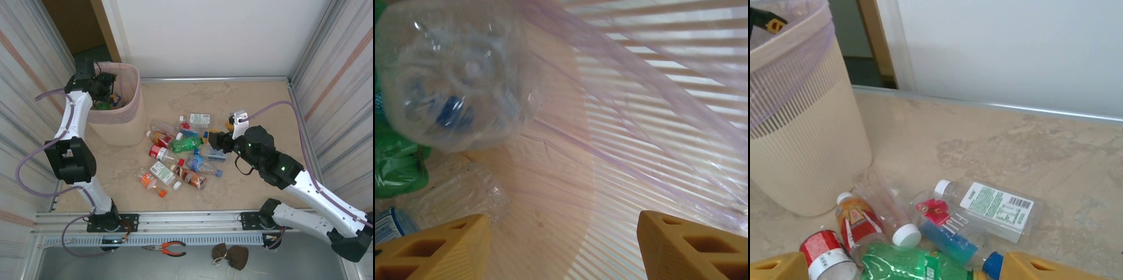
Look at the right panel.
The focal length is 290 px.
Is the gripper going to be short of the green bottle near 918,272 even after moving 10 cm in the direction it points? Yes.
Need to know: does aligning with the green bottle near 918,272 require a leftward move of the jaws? No.
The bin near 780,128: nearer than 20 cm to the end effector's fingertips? No.
